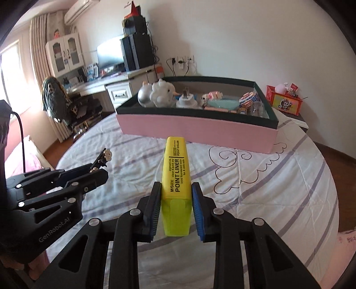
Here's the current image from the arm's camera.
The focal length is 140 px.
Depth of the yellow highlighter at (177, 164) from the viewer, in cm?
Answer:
about 11.6 cm
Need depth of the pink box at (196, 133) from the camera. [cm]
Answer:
about 21.0 cm
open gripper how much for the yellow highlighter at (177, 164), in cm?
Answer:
about 2.2 cm
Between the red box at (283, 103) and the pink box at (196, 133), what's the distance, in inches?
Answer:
about 45.7 in
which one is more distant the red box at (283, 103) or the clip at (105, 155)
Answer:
the red box
